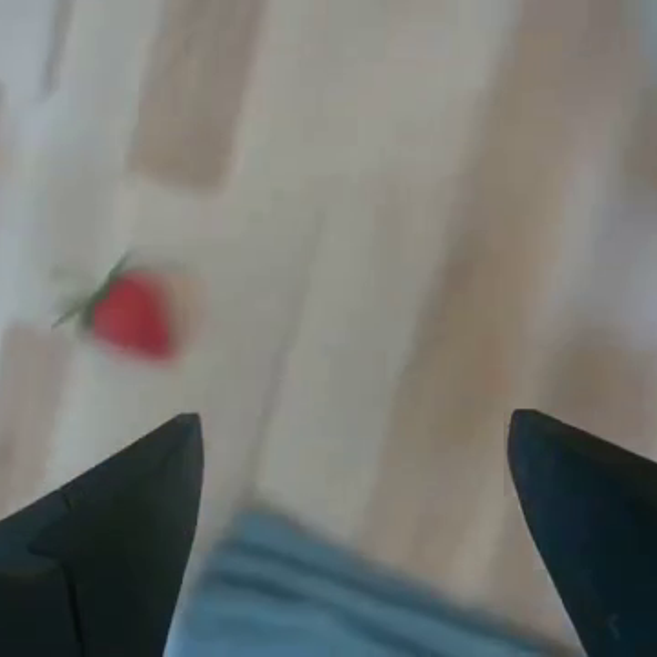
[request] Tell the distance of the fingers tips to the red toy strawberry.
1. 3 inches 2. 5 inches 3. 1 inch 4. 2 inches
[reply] 2.
